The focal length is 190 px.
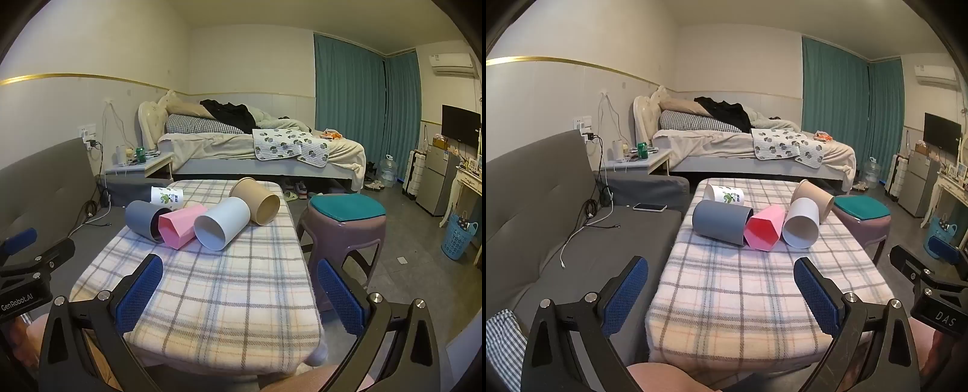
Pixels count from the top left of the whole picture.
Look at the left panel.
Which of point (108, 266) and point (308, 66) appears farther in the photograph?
point (308, 66)

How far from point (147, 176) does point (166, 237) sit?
1072 millimetres

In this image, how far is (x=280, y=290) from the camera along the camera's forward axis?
241 millimetres

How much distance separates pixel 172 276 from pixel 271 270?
0.157 meters

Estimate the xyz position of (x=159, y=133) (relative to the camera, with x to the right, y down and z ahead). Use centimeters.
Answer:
(-78.8, -68.0, 160.8)

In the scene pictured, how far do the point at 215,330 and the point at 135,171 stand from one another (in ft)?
3.811

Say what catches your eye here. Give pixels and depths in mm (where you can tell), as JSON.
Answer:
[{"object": "printed white cup", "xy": [166, 196], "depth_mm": 425}, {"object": "plaid-covered table", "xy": [223, 302], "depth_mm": 225}, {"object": "bed", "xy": [221, 145], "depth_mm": 1531}, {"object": "teal cushion", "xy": [346, 217], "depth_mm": 511}, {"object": "grey cup", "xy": [145, 219], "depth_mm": 313}, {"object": "blue basket", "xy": [459, 238]}]

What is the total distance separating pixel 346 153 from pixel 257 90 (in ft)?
6.151

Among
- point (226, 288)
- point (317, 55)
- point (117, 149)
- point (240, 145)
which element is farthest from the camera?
point (317, 55)

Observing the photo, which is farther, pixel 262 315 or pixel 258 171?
pixel 258 171

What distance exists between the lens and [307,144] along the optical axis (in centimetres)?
145.3

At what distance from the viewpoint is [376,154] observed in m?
2.808

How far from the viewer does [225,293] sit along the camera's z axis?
239 millimetres

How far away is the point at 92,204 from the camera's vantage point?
79.3 cm

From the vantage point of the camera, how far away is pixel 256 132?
1554 mm

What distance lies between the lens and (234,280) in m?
0.262

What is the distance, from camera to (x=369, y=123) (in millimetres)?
2591

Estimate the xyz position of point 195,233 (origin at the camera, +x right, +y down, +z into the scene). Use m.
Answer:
(-0.082, 0.057, 0.335)
